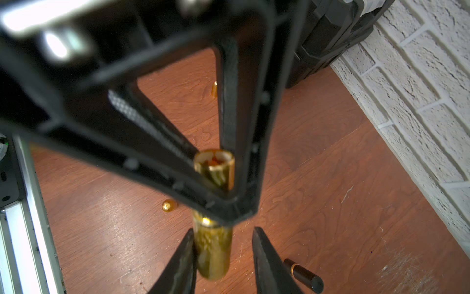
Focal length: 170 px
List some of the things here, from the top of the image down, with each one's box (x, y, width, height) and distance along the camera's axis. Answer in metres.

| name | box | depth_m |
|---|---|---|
| black plastic case | [286, 0, 108, 88] | 0.271 |
| black cylinder | [283, 259, 41, 34] | 0.233 |

